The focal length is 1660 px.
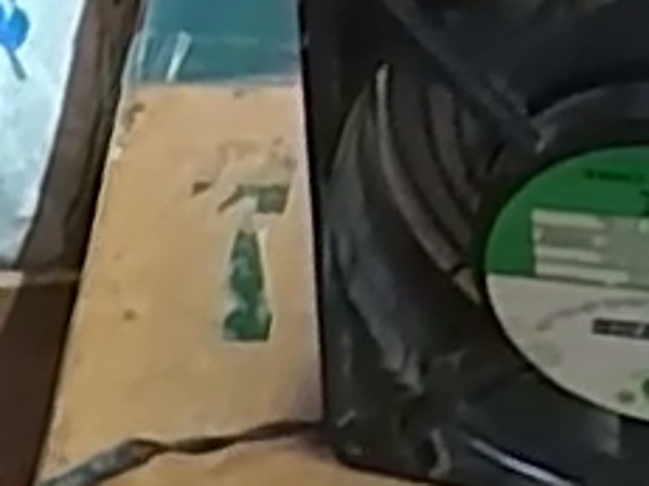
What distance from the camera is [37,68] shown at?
0.553m

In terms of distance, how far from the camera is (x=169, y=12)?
0.441 metres

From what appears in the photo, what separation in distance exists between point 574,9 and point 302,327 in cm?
10.1

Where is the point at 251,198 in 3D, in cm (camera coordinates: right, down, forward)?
(-1.6, -1.0, 37.9)

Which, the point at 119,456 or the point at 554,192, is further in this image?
the point at 119,456

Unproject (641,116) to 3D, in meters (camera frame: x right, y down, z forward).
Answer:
(0.048, -0.019, 0.250)

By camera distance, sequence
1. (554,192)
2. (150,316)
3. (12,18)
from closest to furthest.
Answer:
(554,192) → (150,316) → (12,18)

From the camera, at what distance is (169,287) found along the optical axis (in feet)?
1.178

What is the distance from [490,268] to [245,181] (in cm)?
12.2

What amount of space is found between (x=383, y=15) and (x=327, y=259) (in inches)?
2.25

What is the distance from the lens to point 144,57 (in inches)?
16.85

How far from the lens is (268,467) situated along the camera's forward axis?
32.2 cm

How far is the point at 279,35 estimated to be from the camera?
1.408ft

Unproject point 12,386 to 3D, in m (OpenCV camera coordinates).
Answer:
(-0.094, 0.043, 0.513)

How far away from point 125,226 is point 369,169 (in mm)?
90

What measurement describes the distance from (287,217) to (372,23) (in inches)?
5.01

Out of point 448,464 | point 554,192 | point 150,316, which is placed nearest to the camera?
point 554,192

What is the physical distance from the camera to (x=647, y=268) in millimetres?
263

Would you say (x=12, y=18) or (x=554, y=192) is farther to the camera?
(x=12, y=18)

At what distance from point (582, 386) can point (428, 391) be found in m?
0.030

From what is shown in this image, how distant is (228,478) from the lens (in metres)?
0.322

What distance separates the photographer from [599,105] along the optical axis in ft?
0.839

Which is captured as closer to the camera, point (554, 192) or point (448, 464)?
point (554, 192)
